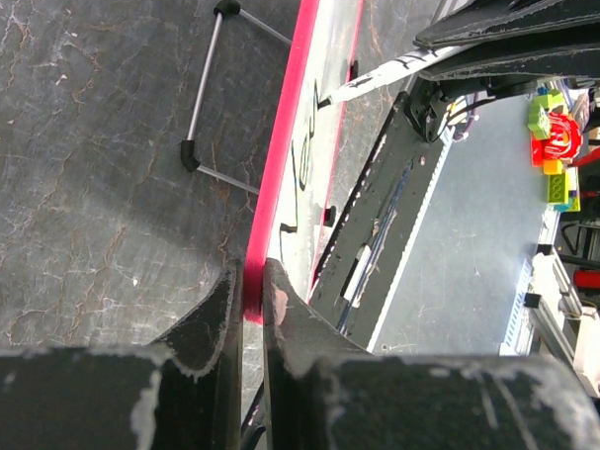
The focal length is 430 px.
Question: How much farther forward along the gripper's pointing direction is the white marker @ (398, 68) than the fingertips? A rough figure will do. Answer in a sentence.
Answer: For the fingertips to be even with the white marker @ (398, 68), the arm must advance 11 cm.

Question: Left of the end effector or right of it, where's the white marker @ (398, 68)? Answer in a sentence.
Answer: To grasp the white marker @ (398, 68), the jaws have to slide right.

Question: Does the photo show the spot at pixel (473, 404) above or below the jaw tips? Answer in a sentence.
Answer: The spot at pixel (473, 404) appears below the jaw tips in the photo.

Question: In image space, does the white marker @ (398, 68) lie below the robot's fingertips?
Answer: No.

